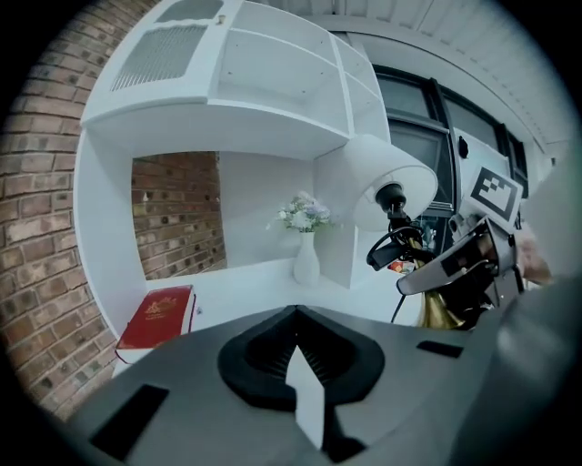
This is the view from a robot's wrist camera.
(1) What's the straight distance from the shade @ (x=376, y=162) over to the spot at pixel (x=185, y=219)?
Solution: roughly 82.6 centimeters
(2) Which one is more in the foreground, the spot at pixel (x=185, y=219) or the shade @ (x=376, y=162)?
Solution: Closer: the shade @ (x=376, y=162)
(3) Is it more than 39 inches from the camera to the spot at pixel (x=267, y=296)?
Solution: No
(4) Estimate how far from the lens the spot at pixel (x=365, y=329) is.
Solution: 6.2 centimeters from the camera.
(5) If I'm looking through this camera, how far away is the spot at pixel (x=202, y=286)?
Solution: Its depth is about 41.7 centimeters.
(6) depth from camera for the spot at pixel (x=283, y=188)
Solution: Close to 81.2 centimeters.
